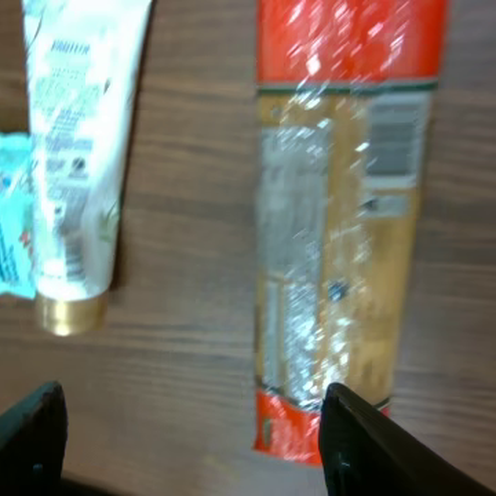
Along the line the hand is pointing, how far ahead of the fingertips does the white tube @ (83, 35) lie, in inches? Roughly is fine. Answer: 8 in.
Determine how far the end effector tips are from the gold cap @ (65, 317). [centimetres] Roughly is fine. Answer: approx 21 cm
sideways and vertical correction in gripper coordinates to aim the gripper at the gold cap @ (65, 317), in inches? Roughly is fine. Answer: Left: 3 in and down: 4 in.
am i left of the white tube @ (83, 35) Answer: nope
